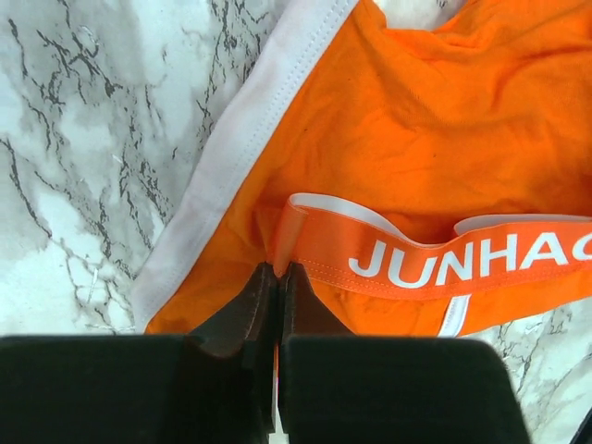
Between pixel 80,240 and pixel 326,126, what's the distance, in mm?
roughly 107 mm
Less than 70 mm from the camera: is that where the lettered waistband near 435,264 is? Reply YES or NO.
NO.
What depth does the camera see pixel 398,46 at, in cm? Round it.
Depth: 13 cm.
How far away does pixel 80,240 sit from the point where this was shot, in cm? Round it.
Somewhere near 14 cm.
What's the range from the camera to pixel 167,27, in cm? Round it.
12 cm or so.
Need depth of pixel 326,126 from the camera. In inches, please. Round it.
The depth is 6 in.
